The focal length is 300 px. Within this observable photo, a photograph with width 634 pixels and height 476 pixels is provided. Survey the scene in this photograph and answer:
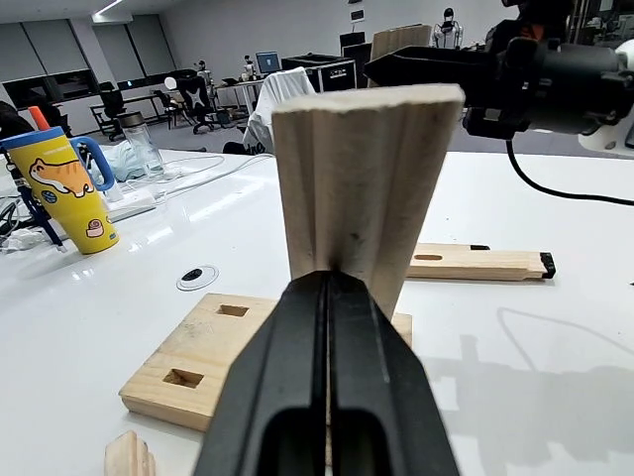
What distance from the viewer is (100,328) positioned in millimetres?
371

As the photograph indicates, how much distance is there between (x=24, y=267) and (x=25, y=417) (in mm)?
402

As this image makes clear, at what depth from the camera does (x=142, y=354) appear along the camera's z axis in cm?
32.5

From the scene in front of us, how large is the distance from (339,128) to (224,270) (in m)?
0.398

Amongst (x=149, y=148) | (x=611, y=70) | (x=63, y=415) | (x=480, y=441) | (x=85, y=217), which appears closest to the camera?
(x=611, y=70)

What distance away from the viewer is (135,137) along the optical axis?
84.8 cm

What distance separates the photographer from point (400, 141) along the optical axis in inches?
3.08

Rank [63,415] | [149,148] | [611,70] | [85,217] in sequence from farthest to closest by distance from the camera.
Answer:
[149,148] → [85,217] → [63,415] → [611,70]

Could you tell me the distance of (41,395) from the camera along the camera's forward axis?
0.297 metres

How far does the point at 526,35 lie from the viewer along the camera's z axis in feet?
0.567

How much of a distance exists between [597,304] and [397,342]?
1.116 ft

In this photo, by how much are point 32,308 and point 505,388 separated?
1.954 ft

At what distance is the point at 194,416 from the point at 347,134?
0.805ft

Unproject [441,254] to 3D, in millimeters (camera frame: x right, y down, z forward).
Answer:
(144, -7, 366)

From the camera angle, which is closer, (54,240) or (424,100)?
(424,100)

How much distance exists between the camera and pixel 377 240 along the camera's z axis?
0.098 m

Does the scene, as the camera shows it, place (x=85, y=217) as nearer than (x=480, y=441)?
No

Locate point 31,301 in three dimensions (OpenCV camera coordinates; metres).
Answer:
(-0.436, 0.062, 0.444)

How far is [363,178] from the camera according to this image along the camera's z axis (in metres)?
0.082

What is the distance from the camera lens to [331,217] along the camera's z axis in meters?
0.090

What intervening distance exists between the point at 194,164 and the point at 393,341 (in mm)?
1092

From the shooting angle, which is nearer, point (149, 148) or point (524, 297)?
point (524, 297)

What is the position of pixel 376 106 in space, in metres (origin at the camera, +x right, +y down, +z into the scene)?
(0.013, -0.036, 0.071)
